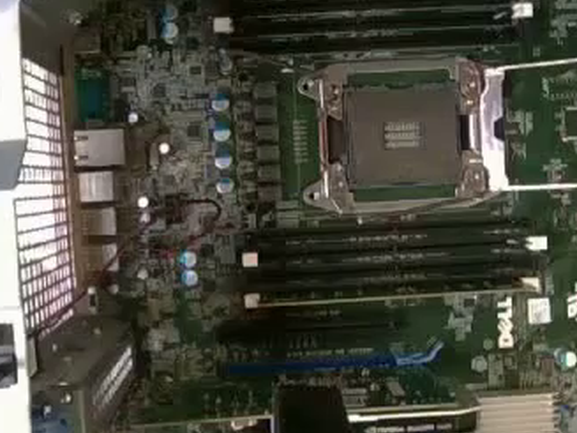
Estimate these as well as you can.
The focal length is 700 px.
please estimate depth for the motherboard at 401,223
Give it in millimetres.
It's roughly 358 mm from the lens.
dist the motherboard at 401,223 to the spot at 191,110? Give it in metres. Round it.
approx 0.12 m
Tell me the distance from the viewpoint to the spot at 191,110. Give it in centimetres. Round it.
It's 35 cm away.
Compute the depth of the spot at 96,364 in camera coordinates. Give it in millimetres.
The camera is 280 mm from the spot at 96,364.
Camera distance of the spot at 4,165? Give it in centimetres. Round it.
Maybe 21 cm.
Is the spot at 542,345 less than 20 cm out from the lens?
No.
